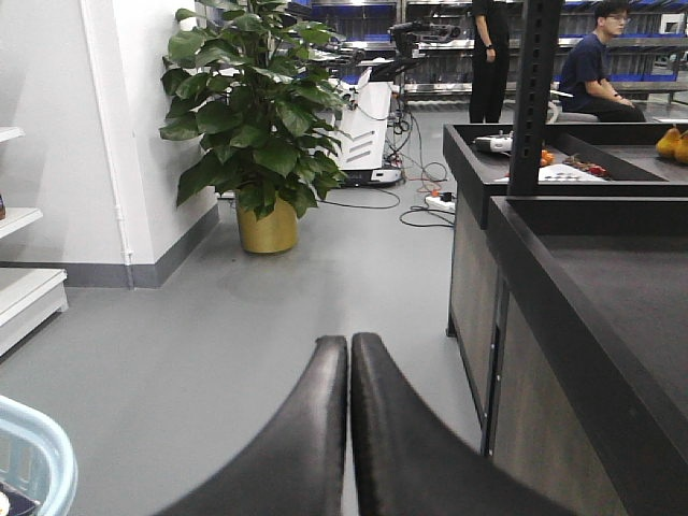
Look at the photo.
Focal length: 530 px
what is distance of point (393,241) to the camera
About 295.3 cm

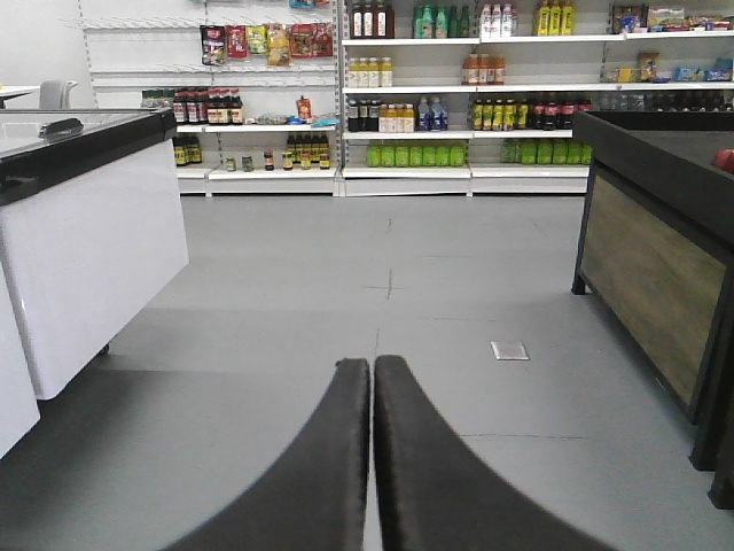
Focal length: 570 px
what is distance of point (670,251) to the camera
About 158.8 cm

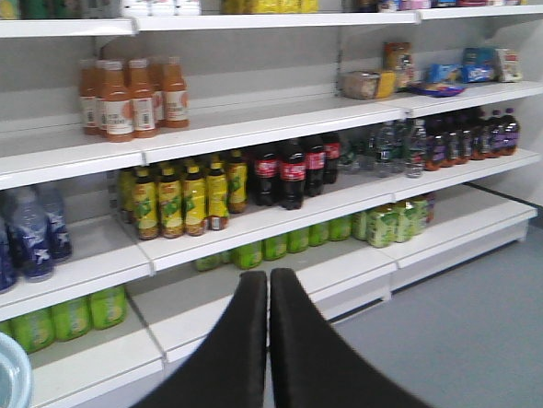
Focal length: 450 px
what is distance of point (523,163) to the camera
About 201.9 cm

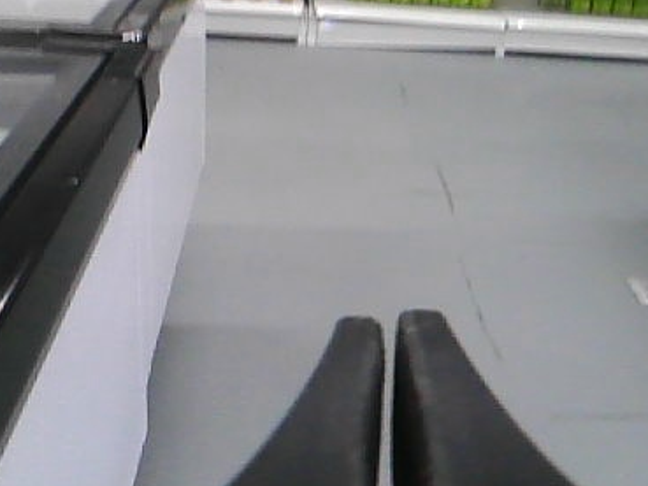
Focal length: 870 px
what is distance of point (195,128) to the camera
About 165.2 cm

